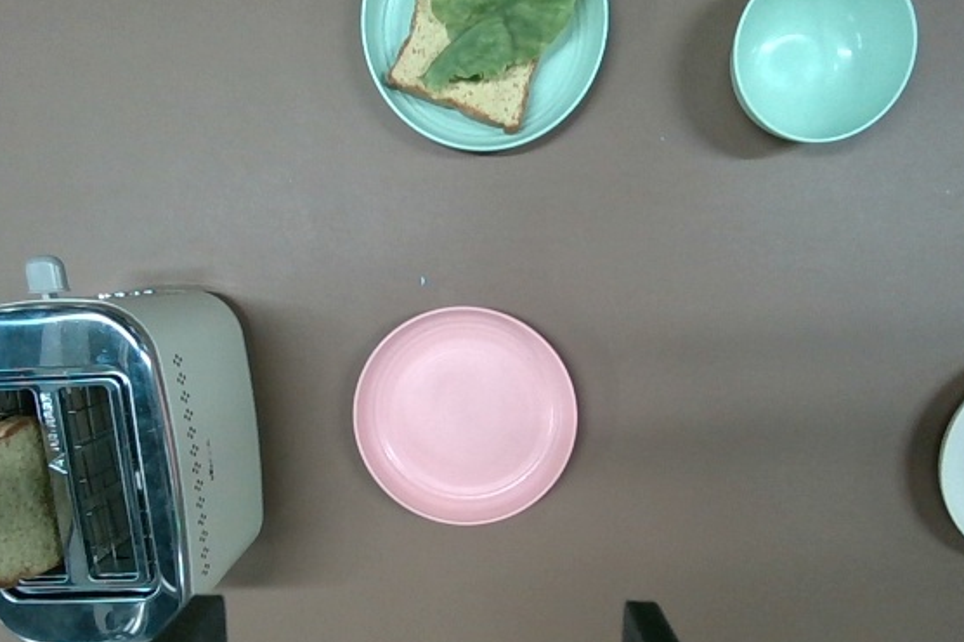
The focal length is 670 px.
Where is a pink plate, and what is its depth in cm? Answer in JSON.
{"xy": [465, 394], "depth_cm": 61.5}
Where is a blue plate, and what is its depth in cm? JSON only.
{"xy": [560, 82], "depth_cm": 55.8}
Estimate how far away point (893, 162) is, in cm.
56.4
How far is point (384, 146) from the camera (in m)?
0.581
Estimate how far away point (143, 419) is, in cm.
44.9
